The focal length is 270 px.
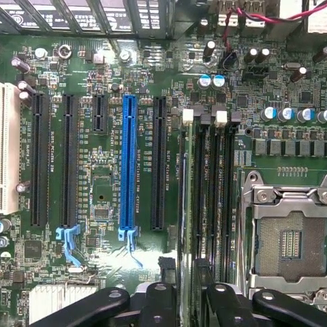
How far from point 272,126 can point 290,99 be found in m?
0.024

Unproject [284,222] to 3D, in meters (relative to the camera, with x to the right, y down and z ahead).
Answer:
(0.086, 0.042, 0.186)

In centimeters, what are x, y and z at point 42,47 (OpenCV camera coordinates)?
(-8.4, -8.1, 19.0)

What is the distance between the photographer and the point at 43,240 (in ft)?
0.624

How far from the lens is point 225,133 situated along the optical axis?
183 millimetres

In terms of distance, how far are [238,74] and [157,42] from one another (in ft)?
0.203

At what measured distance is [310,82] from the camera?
18.9 cm

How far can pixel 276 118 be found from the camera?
18.9 centimetres

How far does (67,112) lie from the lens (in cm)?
18.1

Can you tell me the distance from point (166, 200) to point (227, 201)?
1.70 inches

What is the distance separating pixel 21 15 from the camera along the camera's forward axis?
16.8 cm

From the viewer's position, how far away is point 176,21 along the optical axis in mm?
185

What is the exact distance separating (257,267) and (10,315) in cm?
17.8

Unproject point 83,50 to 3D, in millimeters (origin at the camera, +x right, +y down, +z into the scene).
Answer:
(-56, -80, 190)

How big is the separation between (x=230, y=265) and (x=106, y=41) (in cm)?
18.1

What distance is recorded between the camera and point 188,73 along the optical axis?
0.189 metres

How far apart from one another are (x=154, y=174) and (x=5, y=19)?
0.137 metres

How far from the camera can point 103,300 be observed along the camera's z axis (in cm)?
8.6

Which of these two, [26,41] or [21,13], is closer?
[21,13]
